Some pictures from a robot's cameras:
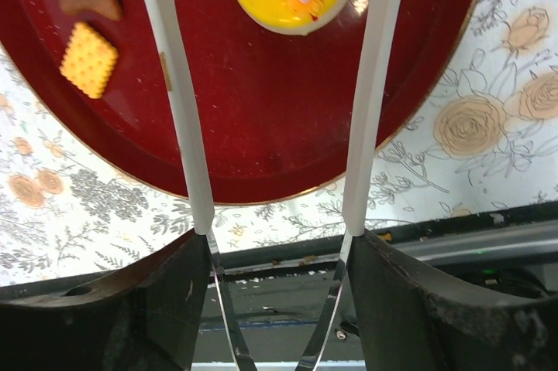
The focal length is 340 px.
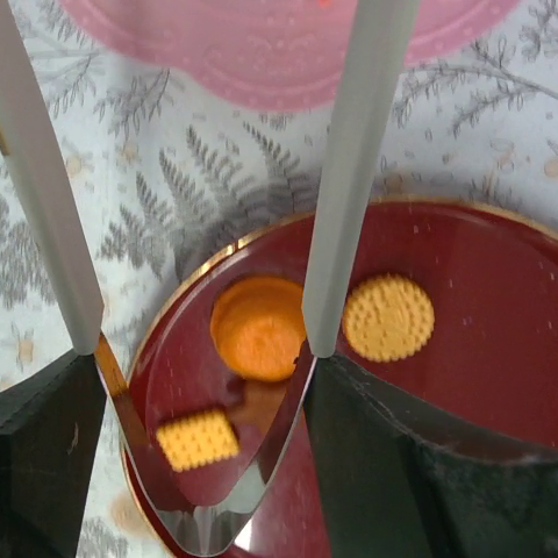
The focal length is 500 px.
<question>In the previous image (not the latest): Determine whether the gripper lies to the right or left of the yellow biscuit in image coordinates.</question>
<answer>right</answer>
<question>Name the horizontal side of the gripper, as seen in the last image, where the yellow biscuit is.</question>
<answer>right</answer>
